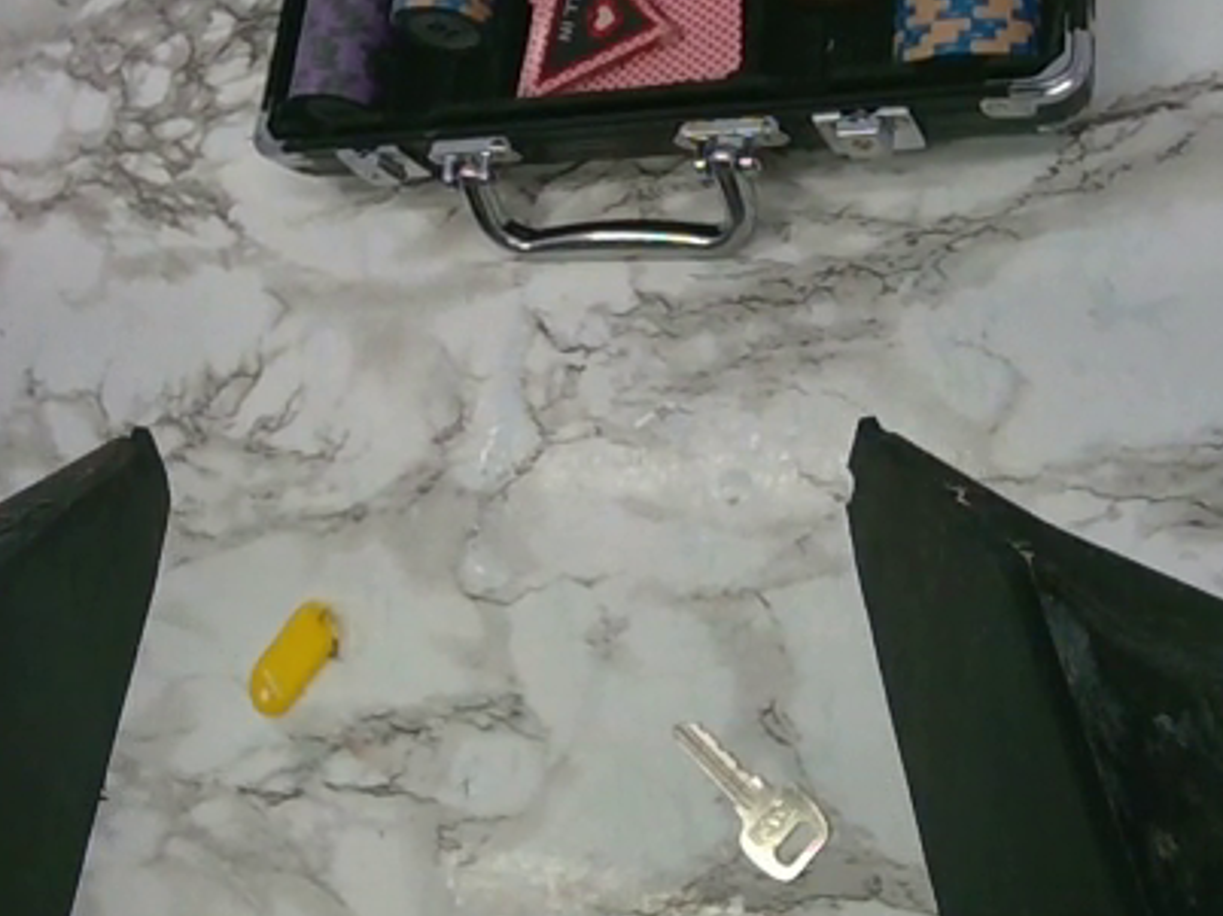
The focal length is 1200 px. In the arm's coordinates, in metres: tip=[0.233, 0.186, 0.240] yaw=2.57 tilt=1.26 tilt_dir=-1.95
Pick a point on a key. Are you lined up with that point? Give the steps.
Key: pixel (777, 814)
Where the gripper would land if it went straight down: (940, 611)
Offset right in the image ~ -0.053 m
Offset up in the image ~ -0.053 m
Image right, in the arm's axes = (cos(yaw), sin(yaw)) = (cos(2.57), sin(2.57)) = (-0.841, 0.541)
Image up, in the arm's axes = (-sin(yaw), cos(yaw)) = (-0.541, -0.841)
Move = offset right * image right + offset up * image up = -0.053 * (-0.841, 0.541) + (-0.053) * (-0.541, -0.841) = (0.073, 0.016) m
Target = tip + move = (0.233, 0.186) + (0.073, 0.016) = (0.306, 0.202) m
Distance to move = sqrt(0.073**2 + 0.016**2) = 0.075 m
Lined up (within 0.02 m)? 0.075 >= 0.02, so no
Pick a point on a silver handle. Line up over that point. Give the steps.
Silver handle: pixel (731, 165)
Where the gripper would land if it went straight down: (940, 611)
Offset right in the image ~ -0.040 m
Offset up in the image ~ 0.132 m
Image right, in the arm's axes = (cos(yaw), sin(yaw)) = (cos(2.57), sin(2.57)) = (-0.841, 0.541)
Image up, in the arm's axes = (-sin(yaw), cos(yaw)) = (-0.541, -0.841)
Move = offset right * image right + offset up * image up = -0.040 * (-0.841, 0.541) + 0.132 * (-0.541, -0.841) = (-0.038, -0.133) m
Target = tip + move = (0.233, 0.186) + (-0.038, -0.133) = (0.195, 0.053) m
Distance to move = sqrt((-0.038)**2 + (-0.133)**2) = 0.138 m
Lined up before the move (within 0.02 m)? 0.138 >= 0.02, so no
